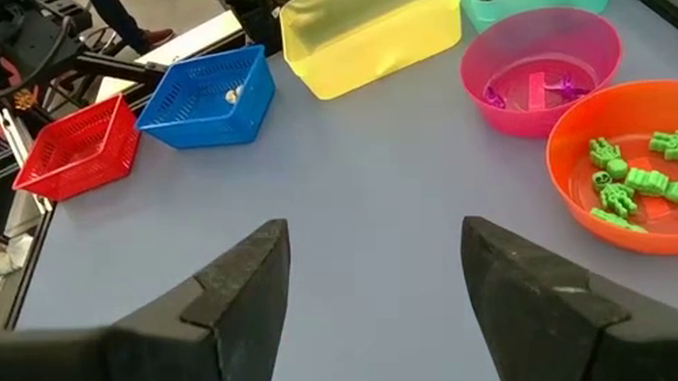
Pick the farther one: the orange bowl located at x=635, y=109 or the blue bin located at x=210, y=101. the blue bin
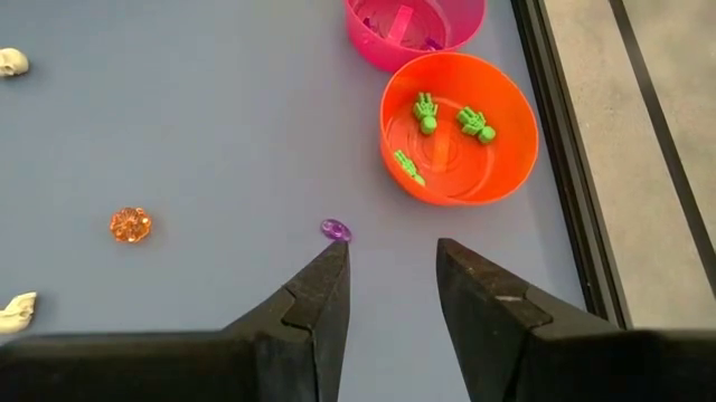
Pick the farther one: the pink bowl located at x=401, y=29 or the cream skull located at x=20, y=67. the pink bowl
